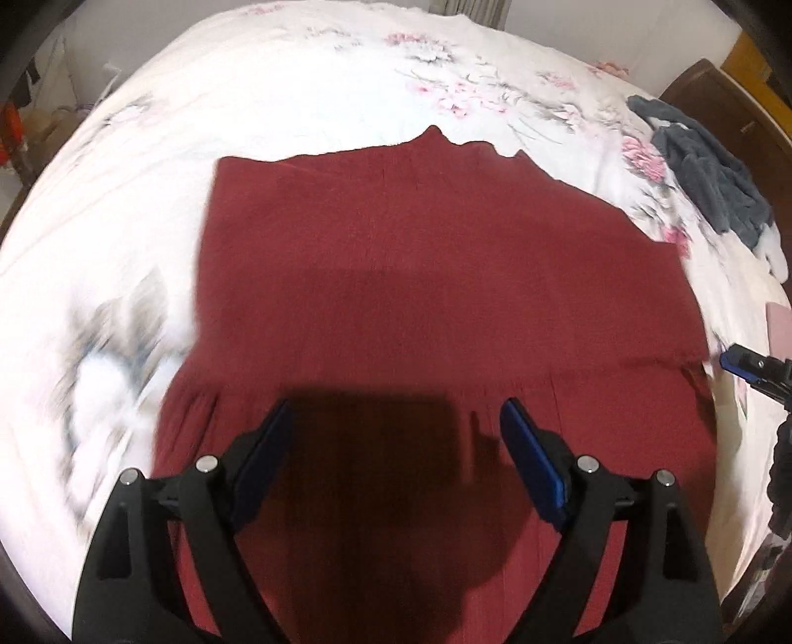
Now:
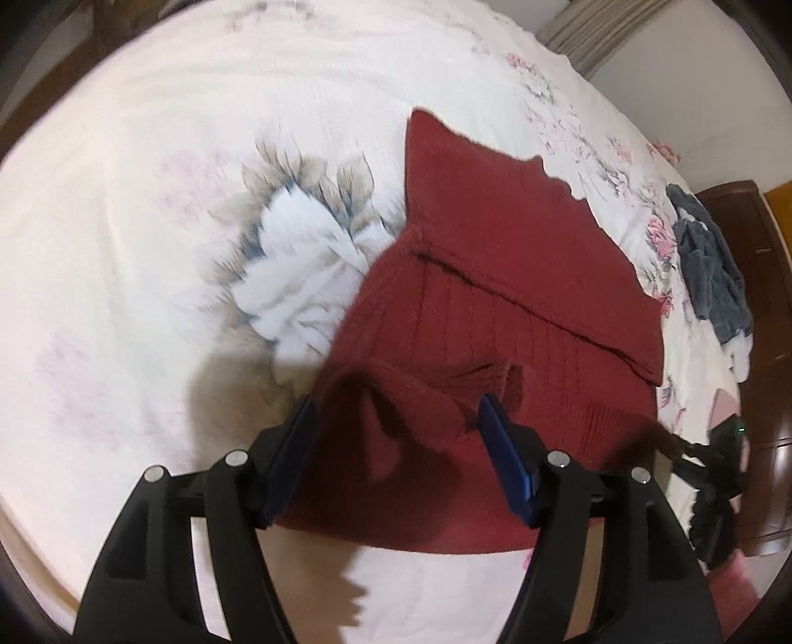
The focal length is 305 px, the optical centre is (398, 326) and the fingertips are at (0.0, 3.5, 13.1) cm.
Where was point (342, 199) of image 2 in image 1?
[131, 344]
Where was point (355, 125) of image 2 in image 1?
[155, 228]
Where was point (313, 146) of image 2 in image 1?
[109, 287]
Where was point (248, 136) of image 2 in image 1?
[62, 309]
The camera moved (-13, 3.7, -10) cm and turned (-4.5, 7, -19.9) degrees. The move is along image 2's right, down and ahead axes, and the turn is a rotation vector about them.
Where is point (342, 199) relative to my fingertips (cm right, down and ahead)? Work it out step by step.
Same point in image 1: (131, 344)
Lens distortion: too large to triangulate
Depth ≈ 21.3 cm
Right of the camera ≈ -4.2 cm
Down from the camera ≈ -9.5 cm
Offset = (right, down, depth) - fingertips = (-4.2, -9.5, 21.3) - (0.0, 3.5, 13.1) = (-4.2, -13.0, 8.2) cm
Between the fingers? no
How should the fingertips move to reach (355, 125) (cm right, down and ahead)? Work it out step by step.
Same point in image 1: (155, 228)
Lens distortion: too large to triangulate
Depth ≈ 23.9 cm
Right of the camera ≈ -4.1 cm
Down from the camera ≈ -18.8 cm
Offset = (right, down, depth) - fingertips = (-4.1, -18.8, 23.9) - (0.0, 3.5, 13.1) = (-4.1, -22.3, 10.8) cm
Between the fingers? no
